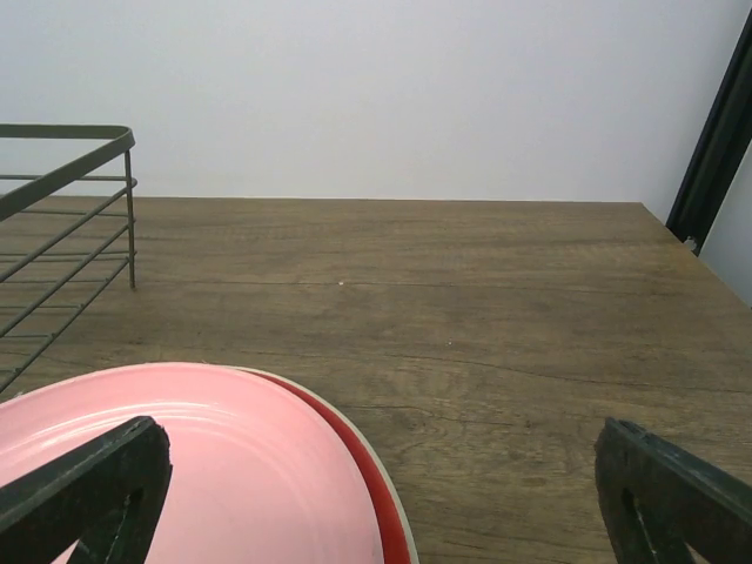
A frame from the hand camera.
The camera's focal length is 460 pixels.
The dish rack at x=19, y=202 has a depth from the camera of 0.233 m.
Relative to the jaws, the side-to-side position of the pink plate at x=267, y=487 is 0.048 m to the left.
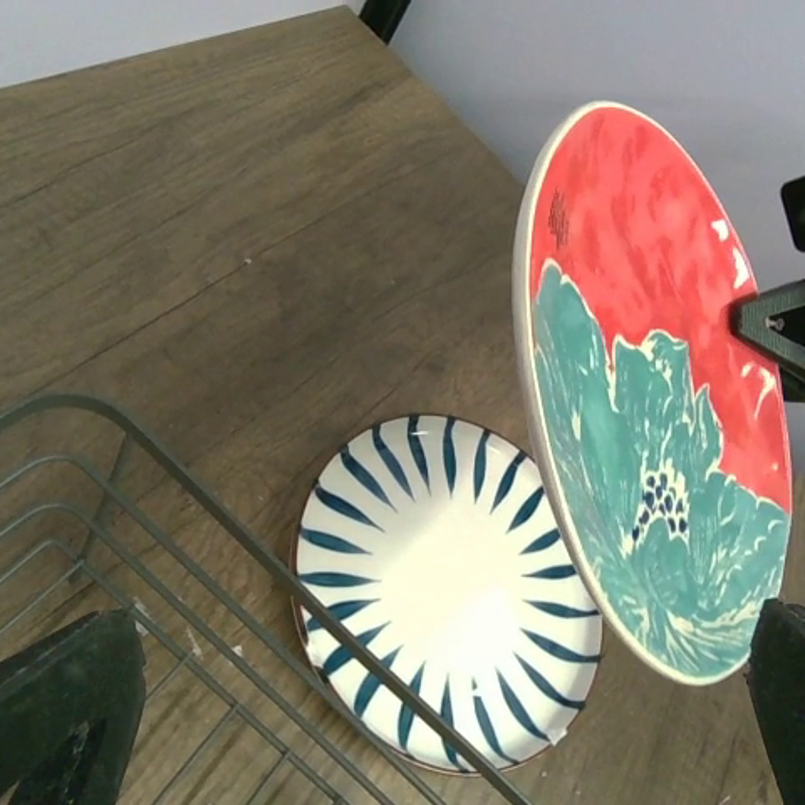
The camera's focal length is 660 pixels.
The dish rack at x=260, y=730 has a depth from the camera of 0.298 m.
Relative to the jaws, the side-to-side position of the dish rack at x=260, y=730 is 0.083 m to the left.
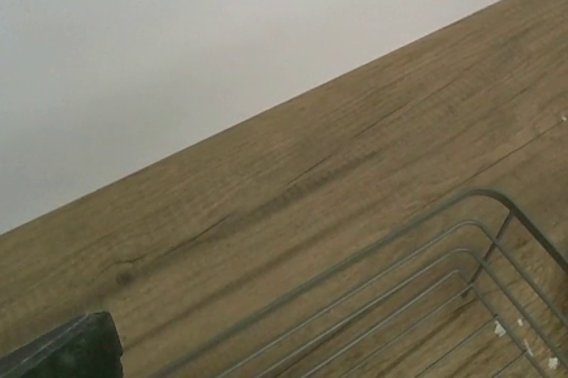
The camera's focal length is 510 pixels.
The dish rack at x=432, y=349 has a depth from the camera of 0.387 m.
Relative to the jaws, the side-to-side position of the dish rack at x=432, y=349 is 0.060 m to the right.
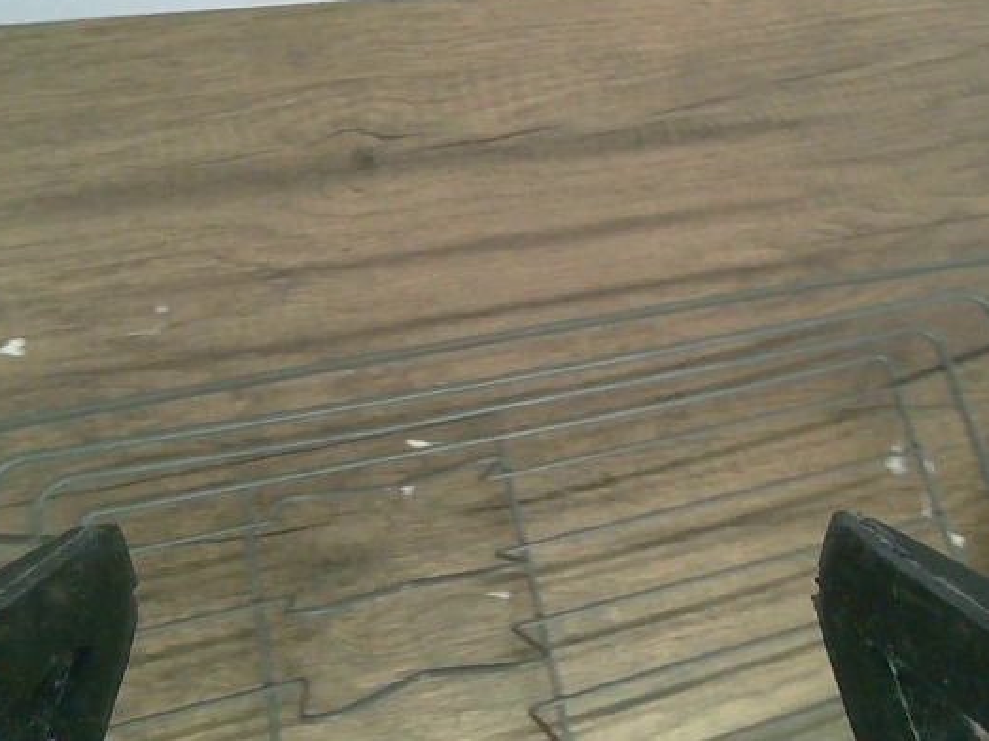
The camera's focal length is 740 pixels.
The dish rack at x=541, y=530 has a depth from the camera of 0.329 m.
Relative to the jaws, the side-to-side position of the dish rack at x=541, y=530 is 0.031 m to the right.
